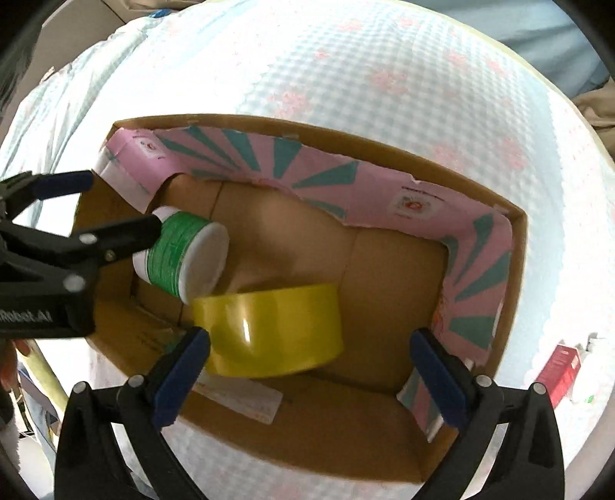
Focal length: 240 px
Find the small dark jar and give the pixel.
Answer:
There isn't a small dark jar in this view.
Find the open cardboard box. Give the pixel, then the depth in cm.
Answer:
(x=308, y=439), 10.5 cm
